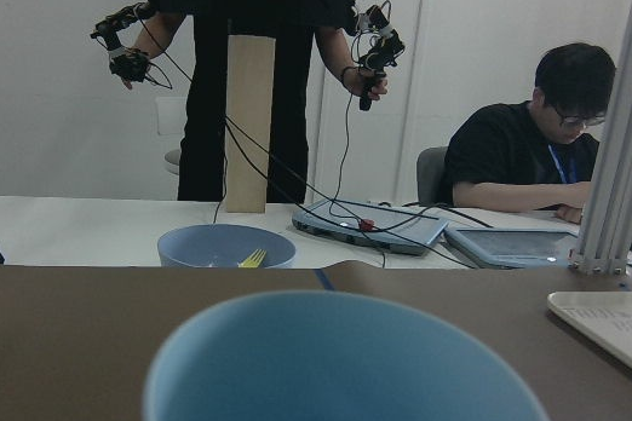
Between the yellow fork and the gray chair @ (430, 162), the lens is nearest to the yellow fork.
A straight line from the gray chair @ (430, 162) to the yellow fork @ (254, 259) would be 1.014 metres long.
